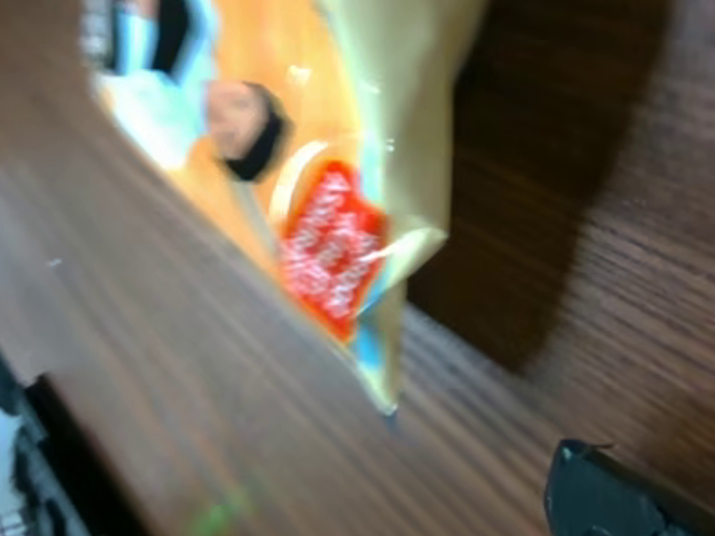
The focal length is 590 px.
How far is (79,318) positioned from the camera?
28.5cm

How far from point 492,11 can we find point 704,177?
4.0 centimetres

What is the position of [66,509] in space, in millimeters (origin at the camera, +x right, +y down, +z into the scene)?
(-162, 135, 310)

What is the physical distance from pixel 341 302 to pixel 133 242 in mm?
142

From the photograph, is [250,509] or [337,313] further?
[250,509]

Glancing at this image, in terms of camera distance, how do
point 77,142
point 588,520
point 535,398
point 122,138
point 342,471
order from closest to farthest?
1. point 588,520
2. point 535,398
3. point 342,471
4. point 122,138
5. point 77,142

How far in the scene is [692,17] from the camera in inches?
3.25

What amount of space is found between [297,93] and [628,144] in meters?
0.05

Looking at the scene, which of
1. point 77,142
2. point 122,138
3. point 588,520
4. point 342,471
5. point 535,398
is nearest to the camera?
point 588,520

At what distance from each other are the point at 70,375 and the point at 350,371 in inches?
9.49

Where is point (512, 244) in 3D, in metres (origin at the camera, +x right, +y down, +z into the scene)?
(0.027, -0.004, 0.110)

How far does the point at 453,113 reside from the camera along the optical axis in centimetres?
10.9

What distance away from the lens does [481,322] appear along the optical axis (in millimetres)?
120

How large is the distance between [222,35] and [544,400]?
8.8 cm

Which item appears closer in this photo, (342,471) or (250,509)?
(342,471)

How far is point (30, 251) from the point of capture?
0.31 m

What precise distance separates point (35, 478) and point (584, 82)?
37.2 cm

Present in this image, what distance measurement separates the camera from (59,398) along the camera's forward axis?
359mm

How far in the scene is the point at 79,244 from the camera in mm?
255

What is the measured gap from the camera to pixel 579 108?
0.10 metres

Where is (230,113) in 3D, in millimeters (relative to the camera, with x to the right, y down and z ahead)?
(-23, -28, 103)

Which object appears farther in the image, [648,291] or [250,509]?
[250,509]

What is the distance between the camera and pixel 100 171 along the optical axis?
216 mm
